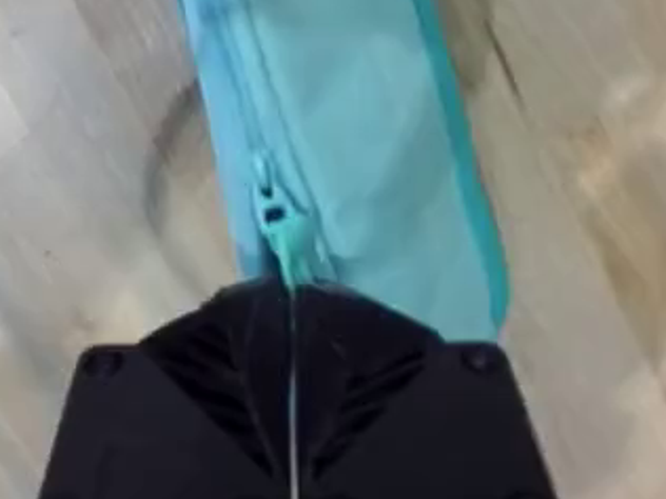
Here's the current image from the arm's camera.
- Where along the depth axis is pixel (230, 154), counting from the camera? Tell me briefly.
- Maybe 8.8 inches.
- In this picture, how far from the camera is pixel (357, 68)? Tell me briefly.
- About 8.9 inches.
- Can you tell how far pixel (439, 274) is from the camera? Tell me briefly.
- I'd say 10.1 inches.
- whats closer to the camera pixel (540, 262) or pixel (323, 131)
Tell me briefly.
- It's pixel (323, 131).
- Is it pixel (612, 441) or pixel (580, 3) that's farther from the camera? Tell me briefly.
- Pixel (612, 441) is the more distant one.
